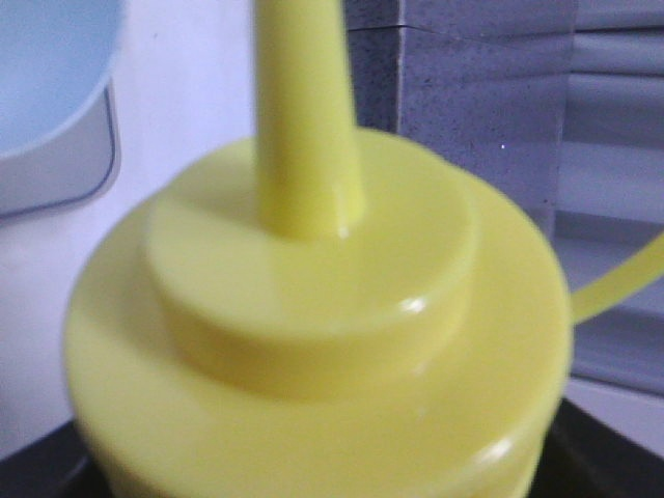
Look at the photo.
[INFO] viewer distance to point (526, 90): 58 centimetres.
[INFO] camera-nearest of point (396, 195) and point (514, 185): Point (396, 195).
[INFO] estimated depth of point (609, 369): 92 centimetres.
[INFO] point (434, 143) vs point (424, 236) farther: Point (434, 143).
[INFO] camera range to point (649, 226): 83 centimetres.
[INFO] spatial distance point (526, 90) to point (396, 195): 58 centimetres.
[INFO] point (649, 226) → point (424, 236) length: 93 centimetres.
